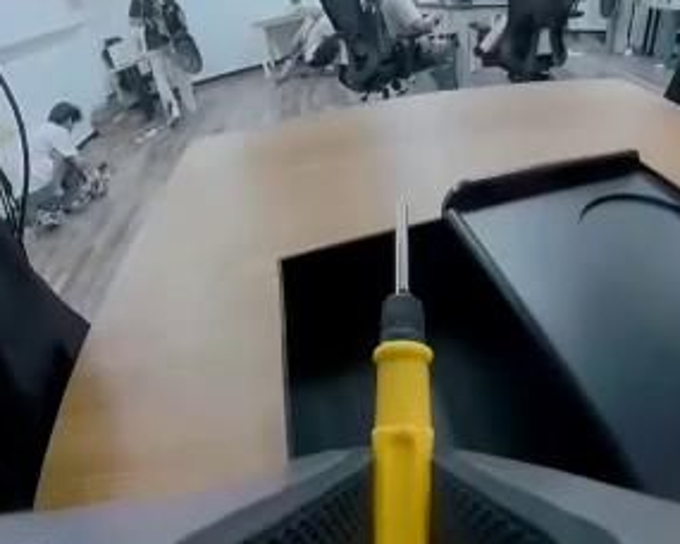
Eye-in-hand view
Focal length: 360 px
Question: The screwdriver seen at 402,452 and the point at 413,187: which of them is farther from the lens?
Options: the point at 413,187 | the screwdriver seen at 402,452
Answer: the point at 413,187

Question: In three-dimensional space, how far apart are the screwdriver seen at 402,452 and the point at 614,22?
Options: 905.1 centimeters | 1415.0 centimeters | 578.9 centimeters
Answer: 578.9 centimeters

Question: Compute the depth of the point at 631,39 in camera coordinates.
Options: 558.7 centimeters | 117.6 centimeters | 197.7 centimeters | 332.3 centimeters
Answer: 332.3 centimeters

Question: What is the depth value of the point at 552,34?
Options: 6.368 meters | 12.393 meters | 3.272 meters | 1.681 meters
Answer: 1.681 meters

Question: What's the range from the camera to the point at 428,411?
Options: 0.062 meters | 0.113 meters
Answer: 0.113 meters

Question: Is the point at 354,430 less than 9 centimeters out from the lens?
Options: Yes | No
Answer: No

